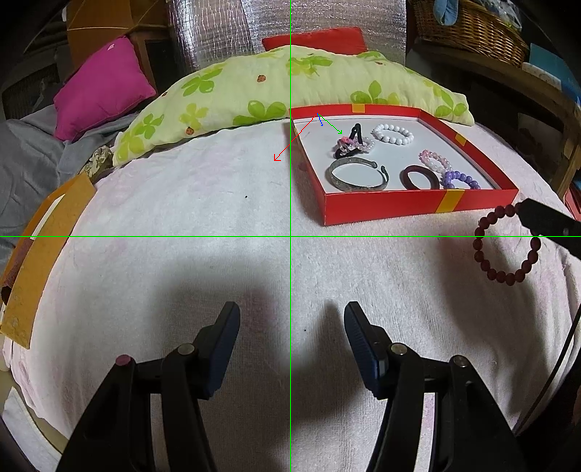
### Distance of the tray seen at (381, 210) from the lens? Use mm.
174

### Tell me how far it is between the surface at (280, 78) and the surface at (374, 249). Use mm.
378

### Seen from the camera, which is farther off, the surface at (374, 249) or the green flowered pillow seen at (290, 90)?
green flowered pillow seen at (290, 90)

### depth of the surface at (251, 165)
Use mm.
266

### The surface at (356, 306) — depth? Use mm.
113

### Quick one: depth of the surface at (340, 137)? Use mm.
286

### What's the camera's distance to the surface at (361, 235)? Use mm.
175

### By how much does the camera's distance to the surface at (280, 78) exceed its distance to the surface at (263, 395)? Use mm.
224

